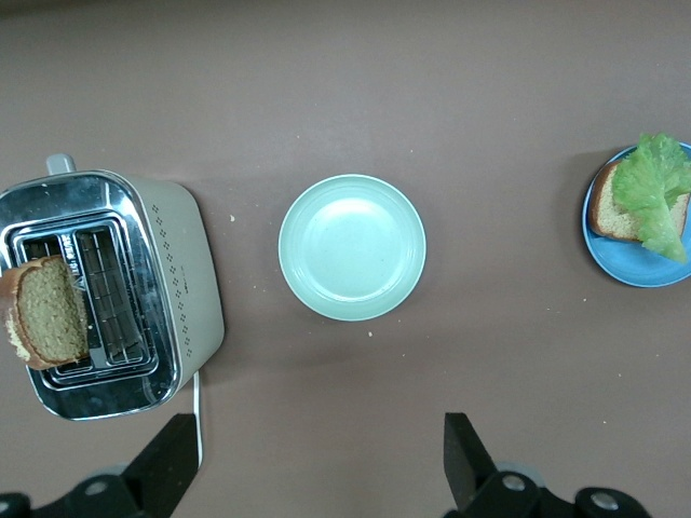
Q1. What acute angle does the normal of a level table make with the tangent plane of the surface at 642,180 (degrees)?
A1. 73

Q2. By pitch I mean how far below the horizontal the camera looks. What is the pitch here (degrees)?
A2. 84

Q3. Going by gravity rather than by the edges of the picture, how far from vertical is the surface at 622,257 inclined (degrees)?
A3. 86

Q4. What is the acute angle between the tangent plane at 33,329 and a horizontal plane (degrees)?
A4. 81

